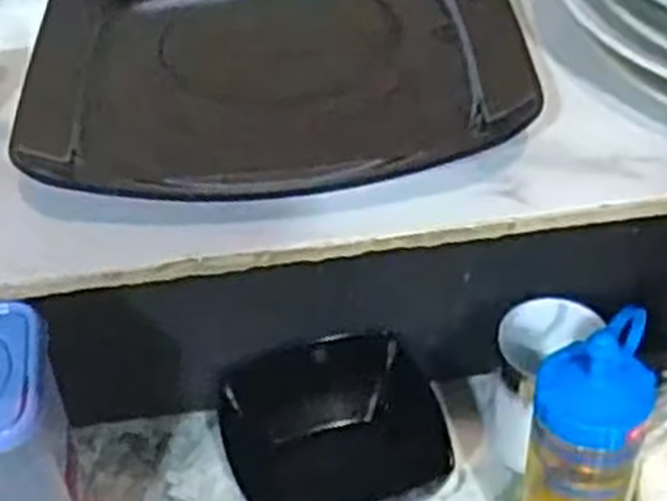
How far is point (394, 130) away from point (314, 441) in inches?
12.94

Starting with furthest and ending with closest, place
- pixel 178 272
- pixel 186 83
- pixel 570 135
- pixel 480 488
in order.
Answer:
pixel 480 488
pixel 186 83
pixel 570 135
pixel 178 272

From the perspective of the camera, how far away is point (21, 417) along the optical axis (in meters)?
0.513

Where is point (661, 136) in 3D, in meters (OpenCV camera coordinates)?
(0.139, -0.048, 0.439)

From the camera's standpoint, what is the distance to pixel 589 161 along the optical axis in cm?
42.5

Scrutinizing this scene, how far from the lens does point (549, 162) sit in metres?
0.424

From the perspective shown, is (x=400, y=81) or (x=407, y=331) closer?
(x=400, y=81)

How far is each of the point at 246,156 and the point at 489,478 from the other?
34.3 cm

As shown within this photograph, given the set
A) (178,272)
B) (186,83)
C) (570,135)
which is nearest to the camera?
(178,272)

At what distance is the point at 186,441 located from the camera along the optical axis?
28.61 inches

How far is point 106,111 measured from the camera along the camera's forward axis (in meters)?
0.462

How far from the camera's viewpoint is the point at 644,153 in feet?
1.411

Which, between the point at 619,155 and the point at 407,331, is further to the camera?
the point at 407,331

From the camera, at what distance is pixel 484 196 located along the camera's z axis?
1.362 ft

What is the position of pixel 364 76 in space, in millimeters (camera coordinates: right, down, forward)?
(14, -81, 475)

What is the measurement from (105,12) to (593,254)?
14.34 inches

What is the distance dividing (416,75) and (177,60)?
120mm

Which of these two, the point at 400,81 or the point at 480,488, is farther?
the point at 480,488

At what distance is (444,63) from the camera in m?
0.469

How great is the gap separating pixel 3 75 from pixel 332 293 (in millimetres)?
285

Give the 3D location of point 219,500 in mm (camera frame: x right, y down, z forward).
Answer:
(-80, 174, 693)

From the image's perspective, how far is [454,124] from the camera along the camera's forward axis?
0.437m

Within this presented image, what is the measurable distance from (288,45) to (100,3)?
0.103m
